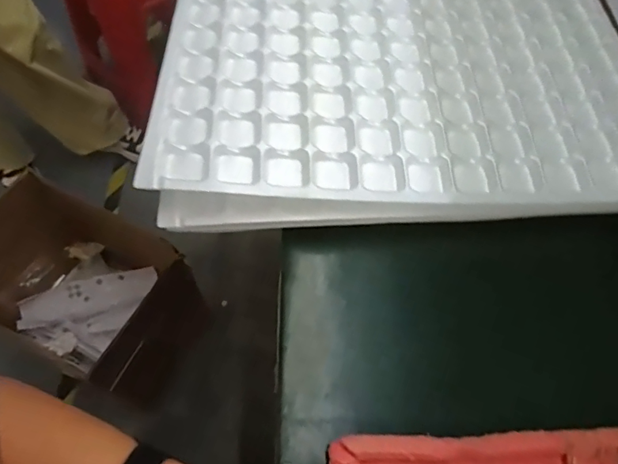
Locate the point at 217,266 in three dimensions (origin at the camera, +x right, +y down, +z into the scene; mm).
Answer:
(-235, 88, 1208)

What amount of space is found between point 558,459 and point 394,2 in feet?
1.624

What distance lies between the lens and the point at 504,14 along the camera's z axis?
544 mm

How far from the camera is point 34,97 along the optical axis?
3.622ft

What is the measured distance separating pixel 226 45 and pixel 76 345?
0.824m

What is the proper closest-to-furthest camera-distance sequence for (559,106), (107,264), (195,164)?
(195,164), (559,106), (107,264)

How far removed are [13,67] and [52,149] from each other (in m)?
0.287

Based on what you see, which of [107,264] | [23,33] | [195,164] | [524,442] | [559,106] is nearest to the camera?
[524,442]

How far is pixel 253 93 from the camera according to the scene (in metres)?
0.470

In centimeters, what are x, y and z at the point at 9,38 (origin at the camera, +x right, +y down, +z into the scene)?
(-59.2, -38.3, 91.6)

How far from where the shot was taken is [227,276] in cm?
119.3

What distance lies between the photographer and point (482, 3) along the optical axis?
55.3cm

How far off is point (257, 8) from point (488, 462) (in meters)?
0.505

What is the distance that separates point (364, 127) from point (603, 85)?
276 mm

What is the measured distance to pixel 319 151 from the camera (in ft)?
1.405

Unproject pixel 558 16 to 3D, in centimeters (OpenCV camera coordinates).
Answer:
(30.5, -26.3, 54.5)

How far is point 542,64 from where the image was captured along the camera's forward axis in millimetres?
507

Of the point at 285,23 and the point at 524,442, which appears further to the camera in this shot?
the point at 285,23

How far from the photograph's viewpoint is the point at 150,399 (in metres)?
1.088

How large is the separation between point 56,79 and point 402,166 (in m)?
0.998

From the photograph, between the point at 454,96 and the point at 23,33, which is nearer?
the point at 454,96

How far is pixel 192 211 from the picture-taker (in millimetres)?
423

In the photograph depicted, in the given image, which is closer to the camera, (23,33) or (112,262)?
(23,33)
